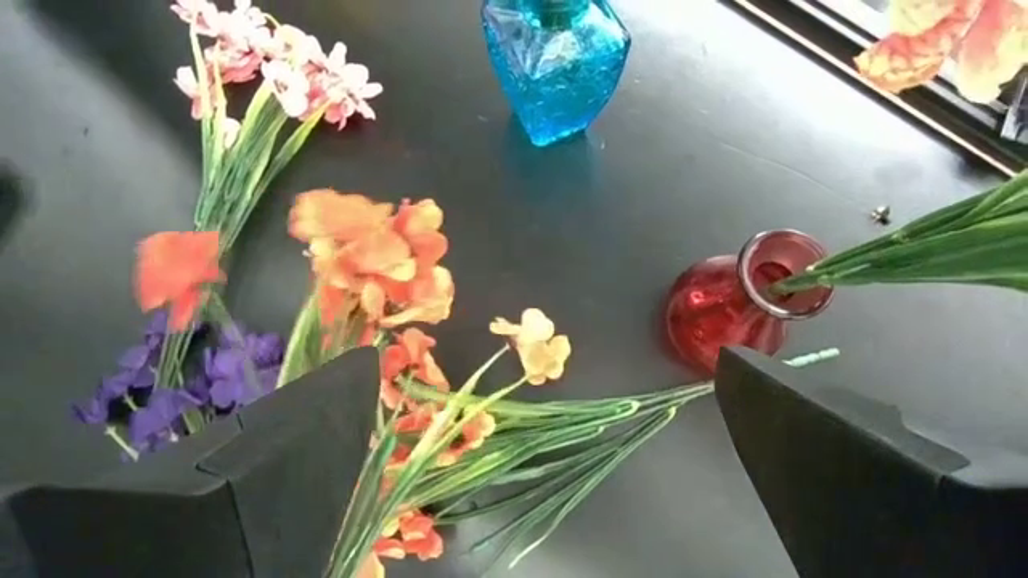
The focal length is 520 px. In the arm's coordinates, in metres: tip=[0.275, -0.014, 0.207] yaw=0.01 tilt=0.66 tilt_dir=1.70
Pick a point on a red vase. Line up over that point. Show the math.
Red vase: pixel (731, 305)
Spot straight below the gripper: (565, 417)
Offset right in the image ≈ 0.091 m
Offset up in the image ≈ 0.056 m
Image right, in the arm's axes = (cos(yaw), sin(yaw)) = (cos(0.01), sin(0.01)) = (1.000, 0.010)
Image up, in the arm's axes = (-sin(yaw), cos(yaw)) = (-0.010, 1.000)
Move = offset right × image right + offset up × image up = 0.091 × (1.000, 0.010) + 0.056 × (-0.010, 1.000) = (0.090, 0.057) m
Target = tip + move = (0.275, -0.014) + (0.090, 0.057) = (0.365, 0.043) m
Length of the move = √(0.090² + 0.057²) = 0.107 m
Already lined up (within 0.02 m)? 0.107 ≥ 0.02, so no
